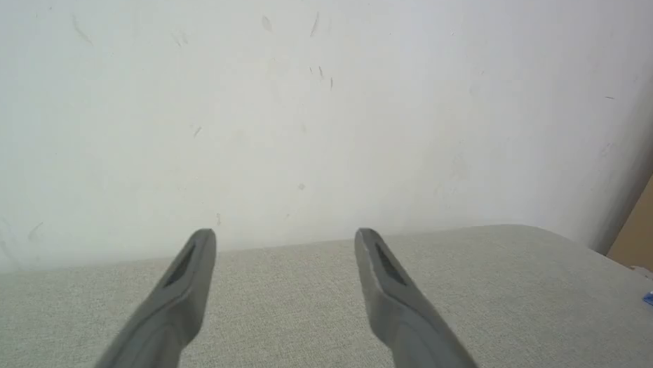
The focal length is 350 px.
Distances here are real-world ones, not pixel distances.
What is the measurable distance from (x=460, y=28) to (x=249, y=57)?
32.5 centimetres

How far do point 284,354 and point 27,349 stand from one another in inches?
7.50

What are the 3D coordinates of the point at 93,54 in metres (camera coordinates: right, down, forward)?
(-0.256, -0.143, 0.361)

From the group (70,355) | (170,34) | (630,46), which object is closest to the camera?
(70,355)

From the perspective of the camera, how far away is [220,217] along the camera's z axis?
49.9 centimetres

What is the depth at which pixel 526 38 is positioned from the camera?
0.600 m

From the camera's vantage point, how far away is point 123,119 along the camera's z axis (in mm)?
399

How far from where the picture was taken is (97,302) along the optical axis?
0.294 metres

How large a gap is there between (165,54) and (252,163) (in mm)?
176

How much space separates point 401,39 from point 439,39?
0.067 meters

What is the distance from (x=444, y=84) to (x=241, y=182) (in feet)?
1.152

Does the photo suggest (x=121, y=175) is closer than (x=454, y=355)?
No

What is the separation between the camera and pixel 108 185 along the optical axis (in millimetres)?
419

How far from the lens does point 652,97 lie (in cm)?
81.9

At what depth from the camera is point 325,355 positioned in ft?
0.889

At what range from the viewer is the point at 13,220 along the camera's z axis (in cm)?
38.7

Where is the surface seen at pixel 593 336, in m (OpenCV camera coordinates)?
(0.260, 0.148, 0.350)

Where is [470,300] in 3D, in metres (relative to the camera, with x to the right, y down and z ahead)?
(0.150, 0.122, 0.376)

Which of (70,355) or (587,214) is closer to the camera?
(70,355)

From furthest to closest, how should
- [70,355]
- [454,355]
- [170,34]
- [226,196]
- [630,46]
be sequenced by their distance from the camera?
[630,46] > [226,196] > [170,34] > [70,355] > [454,355]

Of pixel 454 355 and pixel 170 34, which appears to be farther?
pixel 170 34

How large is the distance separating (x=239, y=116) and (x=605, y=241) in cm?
106.5

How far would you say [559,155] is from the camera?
0.760m
